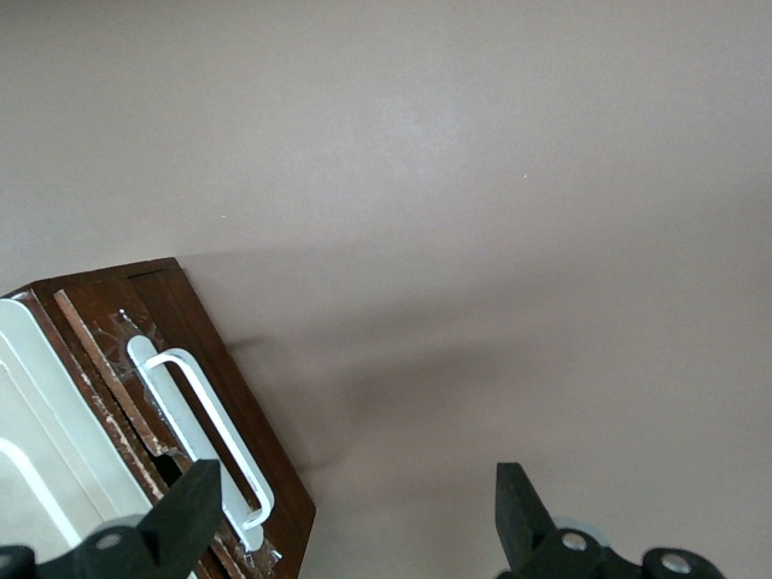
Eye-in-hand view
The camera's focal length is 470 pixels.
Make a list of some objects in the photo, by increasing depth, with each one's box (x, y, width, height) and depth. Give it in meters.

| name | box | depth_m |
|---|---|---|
| white plastic container | [0, 299, 151, 263] | 0.289 |
| brown wooden box | [7, 258, 308, 321] | 0.341 |
| white door handle | [128, 335, 147, 216] | 0.369 |

